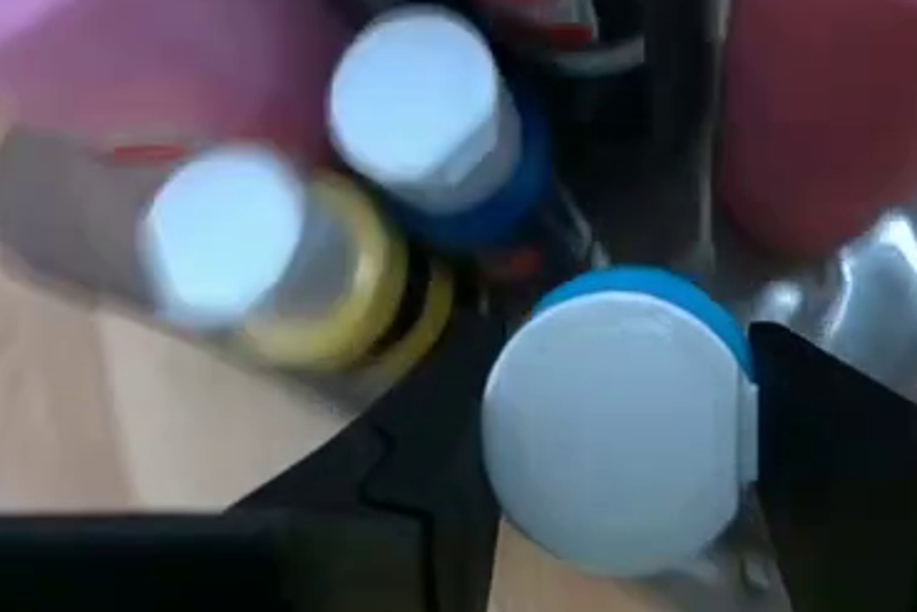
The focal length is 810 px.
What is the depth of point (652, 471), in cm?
8.0
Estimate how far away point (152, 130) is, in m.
0.12
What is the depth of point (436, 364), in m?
0.09
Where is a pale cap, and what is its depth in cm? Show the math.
Pixel: (612, 416)
Edge pixels: (620, 267), (620, 575)
Span in the image = 575 - 267 = 308 px
Actual span ≈ 3.1 cm
Distance = focal length · actual span / span in the image = 810 · 3.1 / 308 = 8.2 cm
